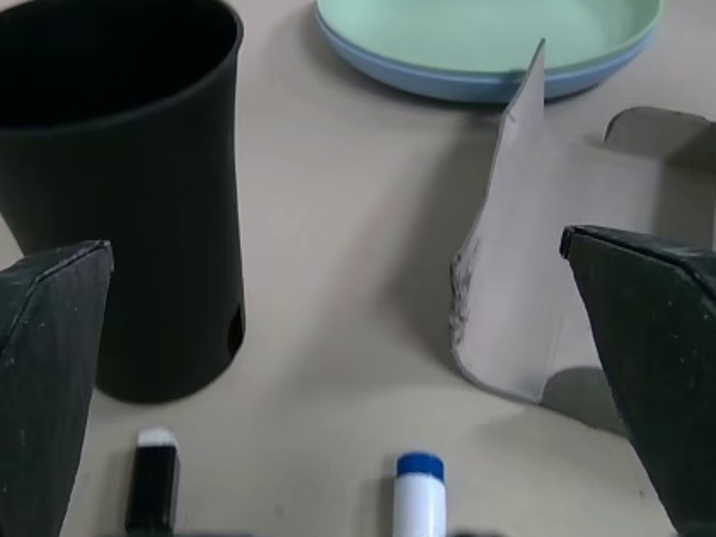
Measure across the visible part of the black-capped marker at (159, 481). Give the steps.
Physical span ~ 1.2 cm
Endpoints: (132, 479), (178, 483)
Apparent span = sqrt((178 - 132)**2 + (483 - 479)**2) = 46 px
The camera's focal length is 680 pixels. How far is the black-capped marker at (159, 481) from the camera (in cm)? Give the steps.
Distance = focal length * physical span / apparent span = 680 * 1.2 / 46 = 17.7 cm
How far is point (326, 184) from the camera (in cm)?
28.8
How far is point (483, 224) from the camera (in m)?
0.210
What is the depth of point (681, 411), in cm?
7.6
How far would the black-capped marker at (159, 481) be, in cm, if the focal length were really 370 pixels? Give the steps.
Distance = focal length * physical span / apparent span = 370 * 1.2 / 46 = 9.7 cm
